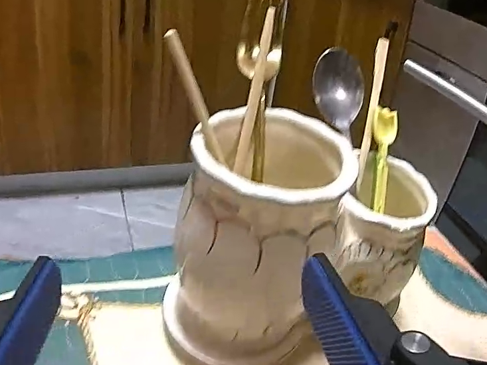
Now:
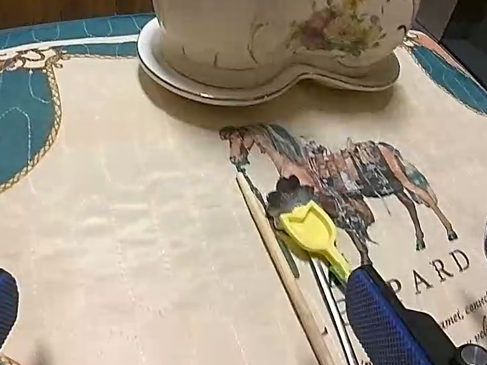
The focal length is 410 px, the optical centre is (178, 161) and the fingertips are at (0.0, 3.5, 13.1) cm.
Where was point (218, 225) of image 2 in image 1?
out of view
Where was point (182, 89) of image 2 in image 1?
[204, 359]
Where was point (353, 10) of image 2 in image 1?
[357, 286]
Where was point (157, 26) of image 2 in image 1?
[182, 299]
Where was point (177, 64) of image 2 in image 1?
[199, 333]
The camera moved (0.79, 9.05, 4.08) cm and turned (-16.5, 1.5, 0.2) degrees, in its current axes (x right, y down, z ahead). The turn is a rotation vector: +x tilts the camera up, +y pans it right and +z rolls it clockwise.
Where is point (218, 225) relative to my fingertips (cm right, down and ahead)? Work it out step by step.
Same point in image 1: out of view, so can't triangulate
Estimated depth ≈ 18.7 cm
Right of the camera = (x - centre x) × depth / focal length = (218 - 178) × 18.7 / 410 = 1.8 cm
Down from the camera = (y - centre y) × depth / focal length = (225 - 161) × 18.7 / 410 = 2.9 cm
From the fingertips = (right, down, depth) - fingertips = (1.8, 2.9, 18.7) - (0.0, 3.5, 13.1) = (1.8, -0.6, 5.6) cm
If I closed now, would that point be between the fingertips? no
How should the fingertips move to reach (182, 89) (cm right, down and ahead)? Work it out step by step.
Same point in image 1: (204, 359)
Lens distortion: too large to triangulate
Estimated depth ≈ 21.8 cm
Right of the camera = (x - centre x) × depth / focal length = (182 - 178) × 21.8 / 410 = 0.2 cm
Down from the camera = (y - centre y) × depth / focal length = (89 - 161) × 21.8 / 410 = -3.8 cm
From the fingertips = (right, down, depth) - fingertips = (0.2, -3.8, 21.8) - (0.0, 3.5, 13.1) = (0.2, -7.3, 8.7) cm
If I closed now, would that point be between the fingertips? no
